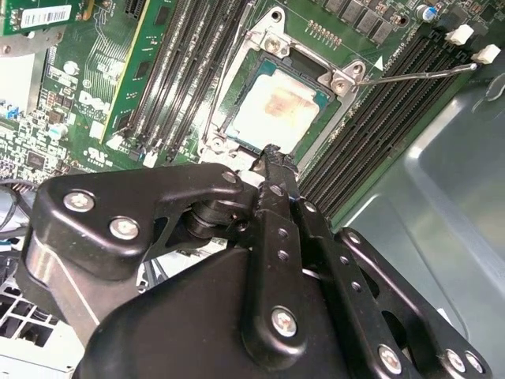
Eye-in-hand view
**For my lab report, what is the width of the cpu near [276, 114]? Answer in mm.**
about 44 mm

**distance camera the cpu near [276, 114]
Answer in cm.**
about 19.1 cm

